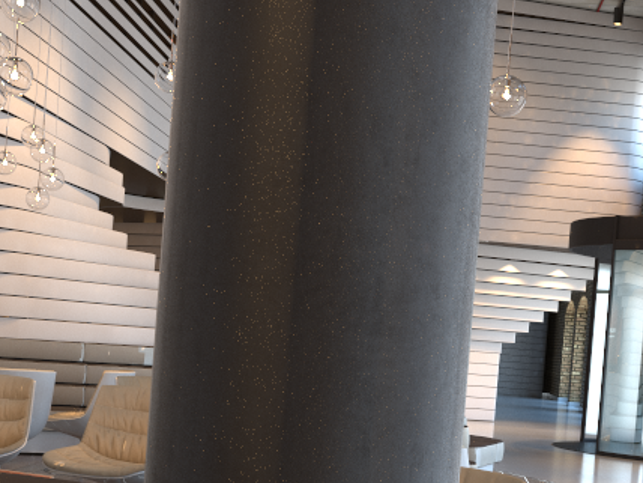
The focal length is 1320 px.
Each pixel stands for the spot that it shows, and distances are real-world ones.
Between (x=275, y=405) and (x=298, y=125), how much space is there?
0.98 feet

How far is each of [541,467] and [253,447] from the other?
1202cm

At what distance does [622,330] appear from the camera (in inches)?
603

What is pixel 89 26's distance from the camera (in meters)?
12.7

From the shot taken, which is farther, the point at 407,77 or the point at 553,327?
the point at 553,327

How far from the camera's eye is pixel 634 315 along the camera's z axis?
15.2m

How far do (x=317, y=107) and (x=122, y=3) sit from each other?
12.8 metres

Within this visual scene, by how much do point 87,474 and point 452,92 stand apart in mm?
5309

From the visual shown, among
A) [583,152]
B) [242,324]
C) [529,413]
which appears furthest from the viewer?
[529,413]

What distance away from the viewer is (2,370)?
823 centimetres

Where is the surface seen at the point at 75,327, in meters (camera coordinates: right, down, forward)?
(-2.12, 0.74, 11.37)

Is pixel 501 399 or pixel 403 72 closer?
pixel 403 72

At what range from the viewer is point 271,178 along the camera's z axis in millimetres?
1424

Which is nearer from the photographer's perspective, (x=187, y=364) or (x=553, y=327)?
(x=187, y=364)

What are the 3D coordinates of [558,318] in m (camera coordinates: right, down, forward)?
(6.34, 2.08, 35.76)

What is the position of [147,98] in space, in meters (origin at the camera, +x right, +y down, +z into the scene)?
(-1.97, -1.60, 15.16)

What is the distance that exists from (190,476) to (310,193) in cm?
34

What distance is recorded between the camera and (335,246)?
1.41 m

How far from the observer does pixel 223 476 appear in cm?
141

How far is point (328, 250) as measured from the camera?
1.41m

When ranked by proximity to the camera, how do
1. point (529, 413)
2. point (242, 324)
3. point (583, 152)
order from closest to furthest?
point (242, 324) → point (583, 152) → point (529, 413)

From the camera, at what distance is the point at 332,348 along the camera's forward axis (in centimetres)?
140

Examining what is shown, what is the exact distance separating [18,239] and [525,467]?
537cm
